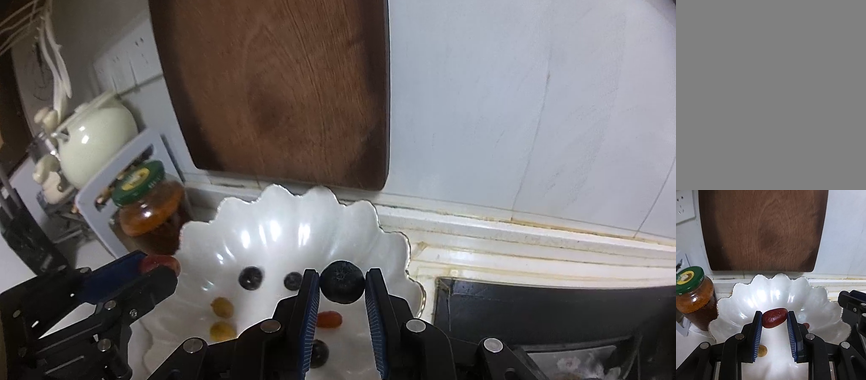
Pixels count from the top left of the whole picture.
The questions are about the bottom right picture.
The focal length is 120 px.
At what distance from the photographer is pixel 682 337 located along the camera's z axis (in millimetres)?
230

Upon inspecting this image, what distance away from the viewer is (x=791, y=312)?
0.120 meters

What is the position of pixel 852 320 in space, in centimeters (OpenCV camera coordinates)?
(23.6, 10.5, 27.1)

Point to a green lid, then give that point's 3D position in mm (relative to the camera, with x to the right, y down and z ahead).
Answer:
(688, 281), at (-154, -7, 181)

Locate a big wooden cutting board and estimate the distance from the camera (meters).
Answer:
(762, 210), 0.195 meters

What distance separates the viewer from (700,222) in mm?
221

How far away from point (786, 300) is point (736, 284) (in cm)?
13.8

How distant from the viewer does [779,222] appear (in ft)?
0.696

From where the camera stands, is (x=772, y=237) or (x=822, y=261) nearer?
(x=772, y=237)

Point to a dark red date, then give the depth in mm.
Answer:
(775, 318), 118 mm

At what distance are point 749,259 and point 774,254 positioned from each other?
0.058 m

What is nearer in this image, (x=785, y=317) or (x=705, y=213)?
(x=785, y=317)

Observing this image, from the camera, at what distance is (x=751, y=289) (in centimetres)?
30.0

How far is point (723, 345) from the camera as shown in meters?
0.070

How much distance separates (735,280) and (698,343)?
209 millimetres

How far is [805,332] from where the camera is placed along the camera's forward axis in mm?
84

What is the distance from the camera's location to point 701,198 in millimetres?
164

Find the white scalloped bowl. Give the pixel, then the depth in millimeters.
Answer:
[740,303], 280 millimeters

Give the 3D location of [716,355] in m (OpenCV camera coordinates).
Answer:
(-0.036, 0.046, 0.062)

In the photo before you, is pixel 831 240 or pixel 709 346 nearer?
pixel 709 346

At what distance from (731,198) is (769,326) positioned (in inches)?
9.05
